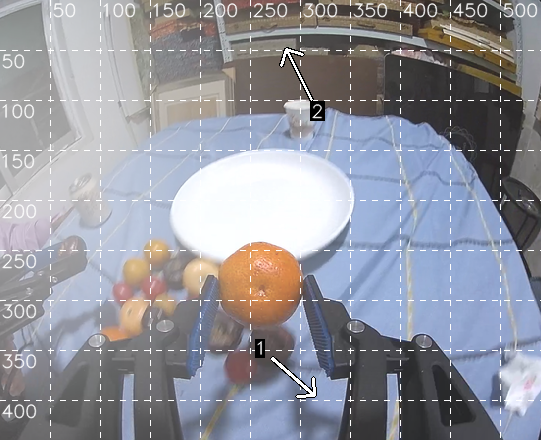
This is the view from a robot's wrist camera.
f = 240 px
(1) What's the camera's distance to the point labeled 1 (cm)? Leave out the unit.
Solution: 16.3
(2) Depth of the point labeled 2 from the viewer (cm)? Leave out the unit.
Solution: 111.1
